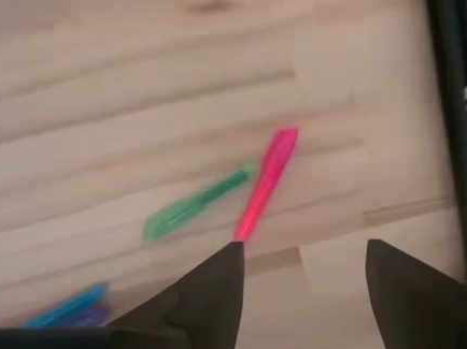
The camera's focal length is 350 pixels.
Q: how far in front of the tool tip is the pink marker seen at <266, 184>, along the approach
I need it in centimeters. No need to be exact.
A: 13 centimeters
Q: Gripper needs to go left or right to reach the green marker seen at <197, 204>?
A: left
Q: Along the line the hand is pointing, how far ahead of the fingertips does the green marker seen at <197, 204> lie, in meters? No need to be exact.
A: 0.13 meters
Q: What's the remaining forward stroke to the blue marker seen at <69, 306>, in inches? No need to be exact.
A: 4 inches
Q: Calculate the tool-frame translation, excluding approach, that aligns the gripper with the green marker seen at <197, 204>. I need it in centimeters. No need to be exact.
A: 7 centimeters left, 4 centimeters down
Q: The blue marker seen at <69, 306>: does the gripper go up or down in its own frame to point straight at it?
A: down
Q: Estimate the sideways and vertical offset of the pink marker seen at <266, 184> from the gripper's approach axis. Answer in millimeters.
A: 17 millimeters left, 21 millimeters down
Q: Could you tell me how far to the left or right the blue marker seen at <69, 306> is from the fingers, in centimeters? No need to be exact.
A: 16 centimeters left
